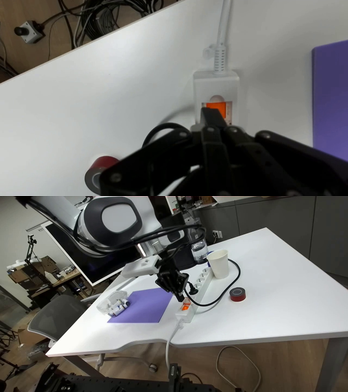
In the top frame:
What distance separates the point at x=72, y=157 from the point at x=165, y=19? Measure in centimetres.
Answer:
~23.7 centimetres
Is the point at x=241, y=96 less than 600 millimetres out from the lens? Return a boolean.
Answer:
true
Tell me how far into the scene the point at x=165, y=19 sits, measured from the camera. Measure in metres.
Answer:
~0.229 metres
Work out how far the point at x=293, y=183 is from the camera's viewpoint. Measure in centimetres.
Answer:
~7.6 centimetres
